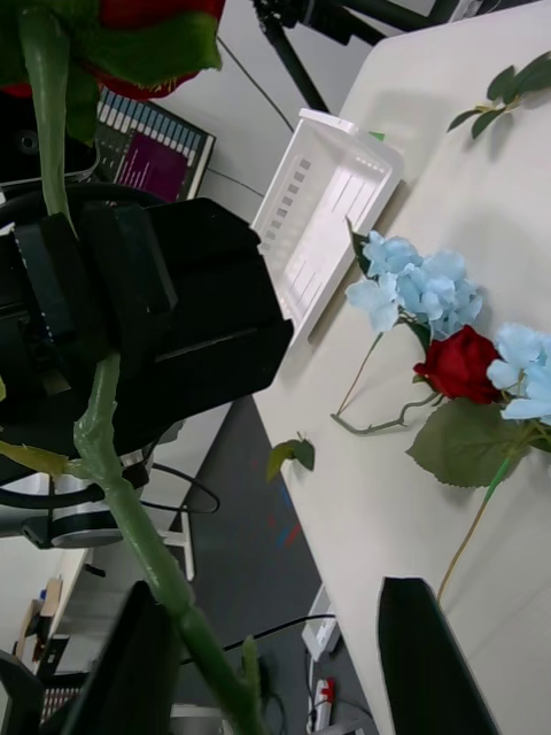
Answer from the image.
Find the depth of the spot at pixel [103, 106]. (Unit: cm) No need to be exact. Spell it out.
one hundred ninety centimetres
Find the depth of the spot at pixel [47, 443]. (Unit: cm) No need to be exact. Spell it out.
twelve centimetres
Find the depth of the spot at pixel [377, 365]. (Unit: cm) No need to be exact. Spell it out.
sixty-two centimetres
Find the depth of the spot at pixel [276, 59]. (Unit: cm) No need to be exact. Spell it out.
two hundred seven centimetres
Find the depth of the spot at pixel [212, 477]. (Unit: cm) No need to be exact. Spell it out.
three hundred five centimetres
